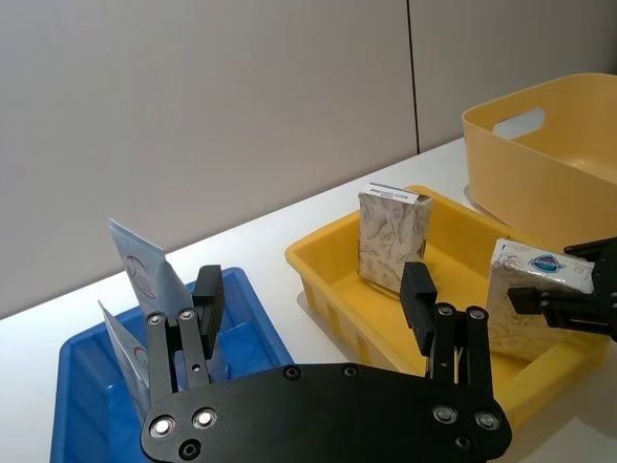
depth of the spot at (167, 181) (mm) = 522
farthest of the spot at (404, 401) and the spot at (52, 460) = spot at (52, 460)
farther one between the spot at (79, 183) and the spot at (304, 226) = spot at (304, 226)
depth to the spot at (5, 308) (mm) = 491
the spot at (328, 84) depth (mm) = 574
